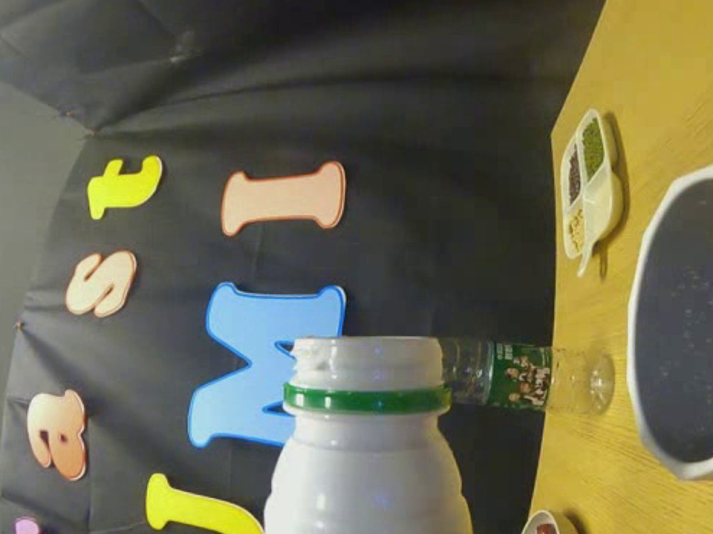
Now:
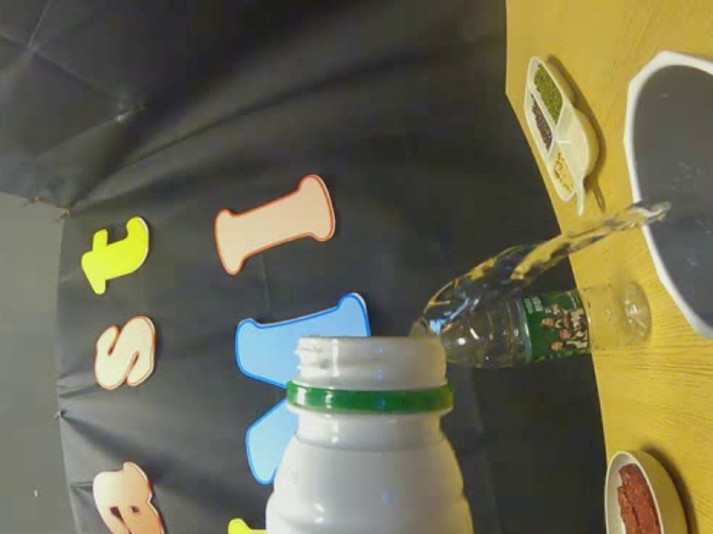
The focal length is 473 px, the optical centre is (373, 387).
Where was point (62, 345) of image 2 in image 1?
[43, 259]
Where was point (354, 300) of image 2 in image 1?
[336, 293]
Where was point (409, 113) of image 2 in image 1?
[453, 126]
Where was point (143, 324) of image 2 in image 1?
[127, 259]
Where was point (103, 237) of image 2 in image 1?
[116, 166]
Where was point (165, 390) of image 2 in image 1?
[128, 329]
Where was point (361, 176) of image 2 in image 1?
[381, 176]
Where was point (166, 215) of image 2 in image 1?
[183, 162]
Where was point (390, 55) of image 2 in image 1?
[457, 66]
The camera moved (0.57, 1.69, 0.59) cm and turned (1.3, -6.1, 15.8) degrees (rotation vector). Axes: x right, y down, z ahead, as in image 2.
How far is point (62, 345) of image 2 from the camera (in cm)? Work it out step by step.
Match in image 1: (43, 259)
Lens distortion: too large to triangulate
Depth by eye: about 119.6 cm
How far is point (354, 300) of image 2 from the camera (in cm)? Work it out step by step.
Match in image 1: (336, 293)
Lens distortion: too large to triangulate
Depth by eye: about 84.6 cm
